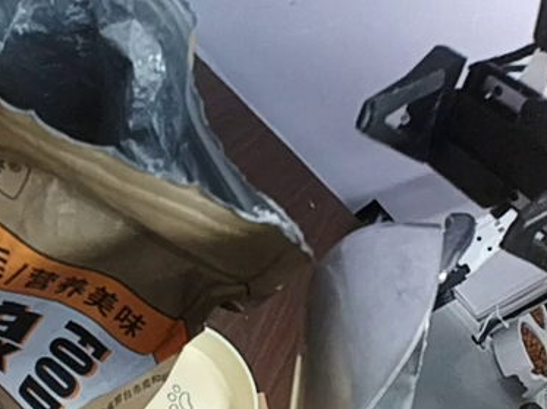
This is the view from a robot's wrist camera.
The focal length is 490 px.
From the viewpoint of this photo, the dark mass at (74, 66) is 8.5in away.
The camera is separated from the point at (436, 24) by 25.9in.
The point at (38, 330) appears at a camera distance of 6.4in.
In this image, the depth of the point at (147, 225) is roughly 5.3in.
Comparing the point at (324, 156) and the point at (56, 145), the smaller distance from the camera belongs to the point at (56, 145).
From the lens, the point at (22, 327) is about 6.2in away.
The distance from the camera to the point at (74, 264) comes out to 5.8in.
